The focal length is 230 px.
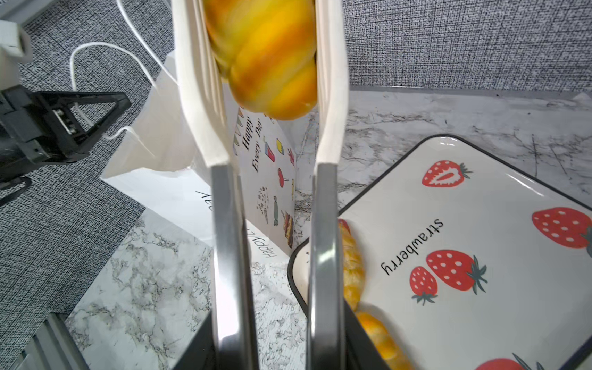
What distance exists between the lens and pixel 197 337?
6.2cm

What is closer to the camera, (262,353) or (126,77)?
(262,353)

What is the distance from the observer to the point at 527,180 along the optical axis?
337mm

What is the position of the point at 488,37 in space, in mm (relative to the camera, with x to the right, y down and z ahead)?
(326, -236, 398)

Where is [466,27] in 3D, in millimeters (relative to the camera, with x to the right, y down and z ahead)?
(293, -255, 399)

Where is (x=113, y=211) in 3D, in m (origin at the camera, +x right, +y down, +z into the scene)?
(-0.482, 0.064, 0.593)

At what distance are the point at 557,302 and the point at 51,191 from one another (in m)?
0.849

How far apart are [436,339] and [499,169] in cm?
24.0

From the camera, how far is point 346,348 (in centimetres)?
6.8

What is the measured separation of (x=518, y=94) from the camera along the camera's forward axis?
419 mm

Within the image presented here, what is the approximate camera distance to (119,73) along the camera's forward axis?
1.743 ft

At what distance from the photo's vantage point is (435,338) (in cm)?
30.1

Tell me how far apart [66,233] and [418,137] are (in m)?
0.784

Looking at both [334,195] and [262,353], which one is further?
[262,353]

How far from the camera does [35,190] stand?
0.456 m

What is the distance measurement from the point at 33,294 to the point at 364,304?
0.689 meters

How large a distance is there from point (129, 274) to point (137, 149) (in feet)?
1.245

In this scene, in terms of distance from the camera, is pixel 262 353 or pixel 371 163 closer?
pixel 262 353

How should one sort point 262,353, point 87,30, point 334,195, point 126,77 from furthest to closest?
point 126,77 → point 87,30 → point 262,353 → point 334,195

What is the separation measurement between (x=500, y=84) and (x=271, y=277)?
0.535m

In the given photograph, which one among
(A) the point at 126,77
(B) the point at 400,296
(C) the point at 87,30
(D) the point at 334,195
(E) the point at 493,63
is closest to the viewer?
(D) the point at 334,195

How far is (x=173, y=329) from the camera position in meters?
0.415

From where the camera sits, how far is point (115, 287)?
501 mm
